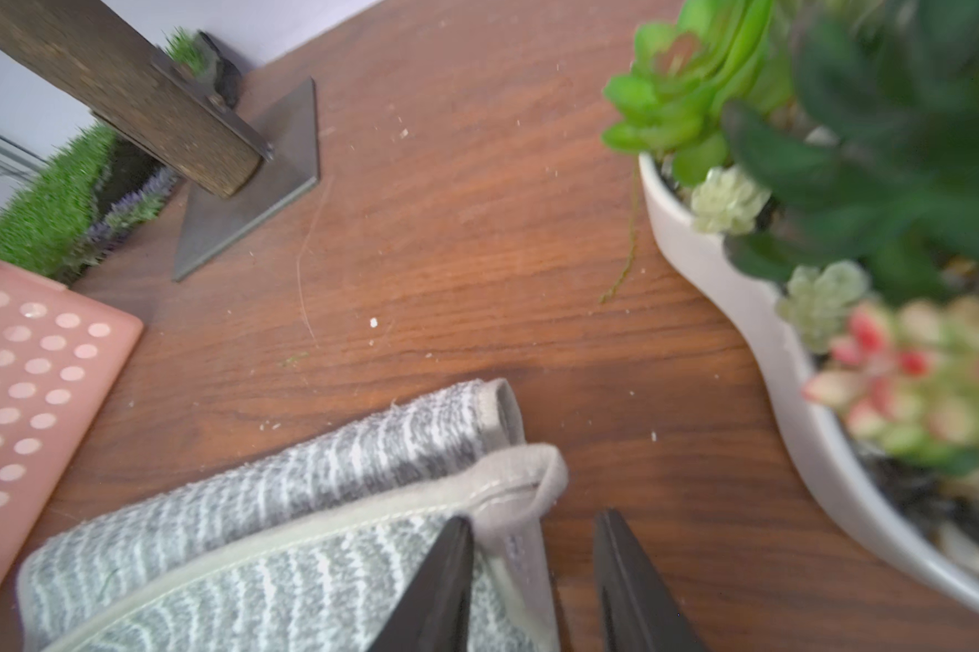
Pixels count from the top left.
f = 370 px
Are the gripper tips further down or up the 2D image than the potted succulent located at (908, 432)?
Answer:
In the 2D image, the gripper tips appear further down.
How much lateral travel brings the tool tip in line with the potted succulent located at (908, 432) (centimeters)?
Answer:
5.2 cm right, approximately.
